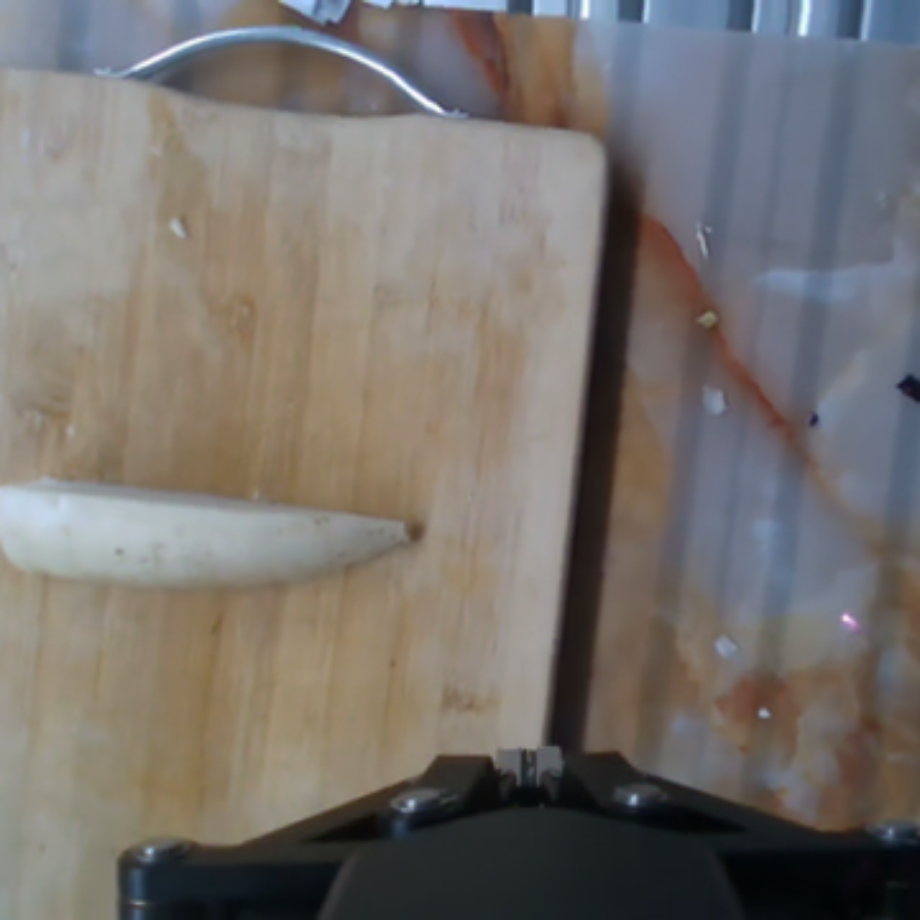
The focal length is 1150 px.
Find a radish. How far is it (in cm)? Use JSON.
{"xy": [200, 535], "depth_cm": 38.1}
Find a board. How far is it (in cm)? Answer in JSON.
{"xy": [238, 282], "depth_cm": 40.8}
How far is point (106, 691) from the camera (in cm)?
41.0
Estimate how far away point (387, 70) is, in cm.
42.1
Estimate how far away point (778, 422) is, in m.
0.43
